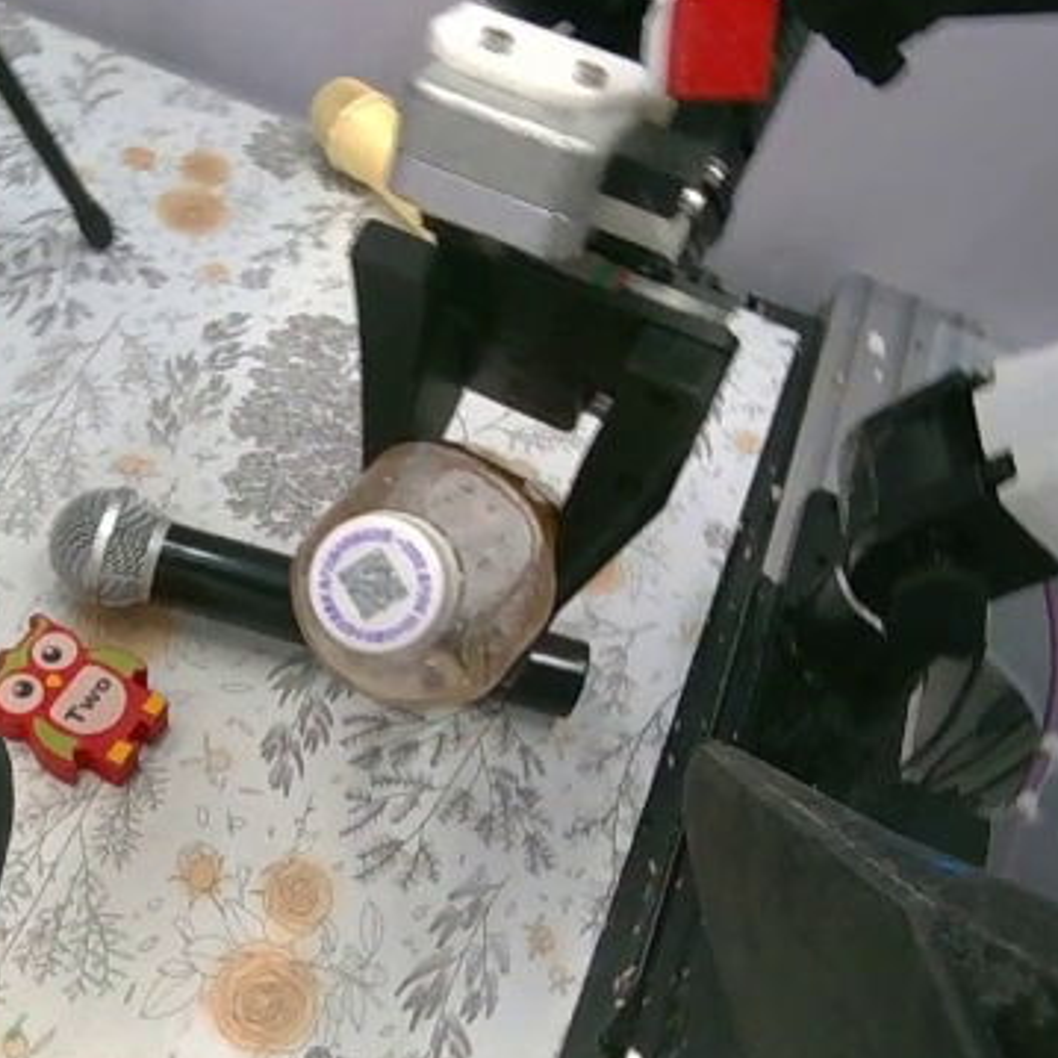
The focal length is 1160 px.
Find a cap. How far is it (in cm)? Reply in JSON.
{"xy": [378, 576], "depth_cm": 24.2}
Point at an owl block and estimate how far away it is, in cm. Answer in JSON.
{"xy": [78, 705], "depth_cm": 45.6}
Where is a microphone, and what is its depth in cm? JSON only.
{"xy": [119, 552], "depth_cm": 46.8}
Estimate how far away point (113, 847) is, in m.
0.446
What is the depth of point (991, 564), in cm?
43.4
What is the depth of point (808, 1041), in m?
0.110
